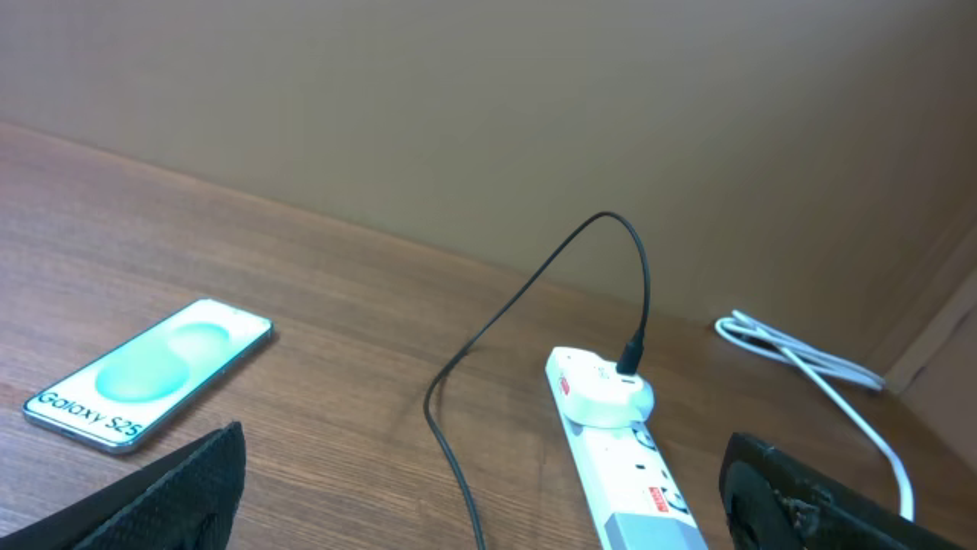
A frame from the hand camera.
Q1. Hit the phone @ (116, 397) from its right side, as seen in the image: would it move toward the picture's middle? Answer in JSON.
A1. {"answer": "no"}

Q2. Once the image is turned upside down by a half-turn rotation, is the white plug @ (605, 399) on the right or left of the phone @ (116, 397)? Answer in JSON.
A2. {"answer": "left"}

